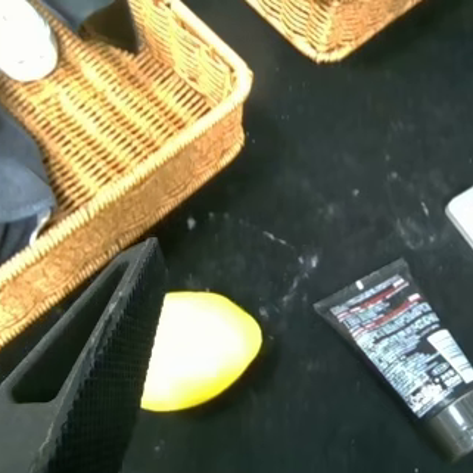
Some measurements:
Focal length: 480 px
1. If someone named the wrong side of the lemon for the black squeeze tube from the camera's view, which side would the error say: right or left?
left
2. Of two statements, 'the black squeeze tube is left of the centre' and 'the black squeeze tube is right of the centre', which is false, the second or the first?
the first
